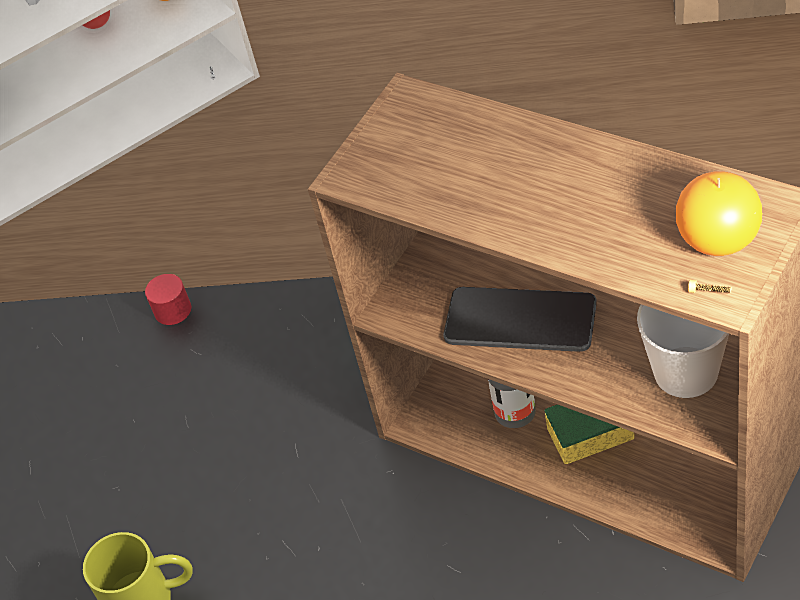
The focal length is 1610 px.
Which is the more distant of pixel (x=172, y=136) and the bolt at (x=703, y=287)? Pixel (x=172, y=136).
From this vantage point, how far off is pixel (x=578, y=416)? 6.0 feet.
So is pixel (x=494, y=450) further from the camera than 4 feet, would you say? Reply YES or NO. YES.
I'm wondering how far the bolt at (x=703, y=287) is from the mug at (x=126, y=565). 2.5 feet.
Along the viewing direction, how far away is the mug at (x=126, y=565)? 6.0 feet.
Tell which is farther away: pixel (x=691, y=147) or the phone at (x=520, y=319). Pixel (x=691, y=147).
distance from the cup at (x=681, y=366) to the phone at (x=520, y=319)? 0.7 feet.
